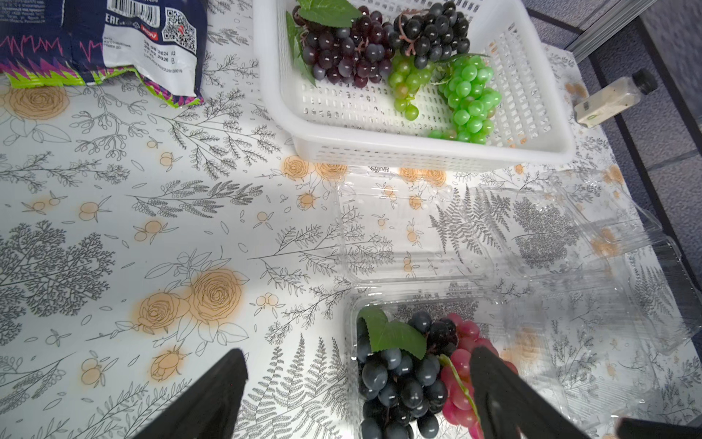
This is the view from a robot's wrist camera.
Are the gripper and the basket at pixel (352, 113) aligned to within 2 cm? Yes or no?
No.

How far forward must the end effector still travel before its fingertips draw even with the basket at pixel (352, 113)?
~28 cm.

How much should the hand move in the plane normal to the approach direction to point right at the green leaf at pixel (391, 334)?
3 cm to the right, 8 cm down.

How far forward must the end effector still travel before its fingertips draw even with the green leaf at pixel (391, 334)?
~8 cm.

